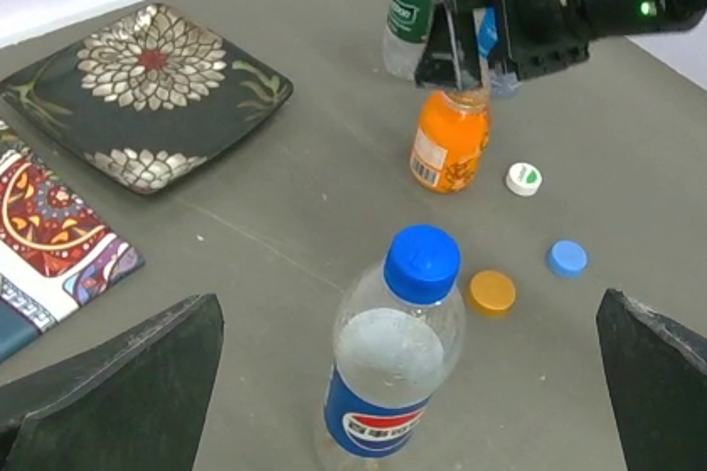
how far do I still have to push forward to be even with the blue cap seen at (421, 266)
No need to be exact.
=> 8 cm.
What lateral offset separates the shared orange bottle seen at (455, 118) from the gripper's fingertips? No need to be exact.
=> 4 cm to the right.
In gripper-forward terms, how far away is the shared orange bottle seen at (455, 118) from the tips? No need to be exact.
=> 34 cm.
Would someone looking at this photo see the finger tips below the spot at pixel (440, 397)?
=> No.
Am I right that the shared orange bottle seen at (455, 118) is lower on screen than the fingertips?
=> No.
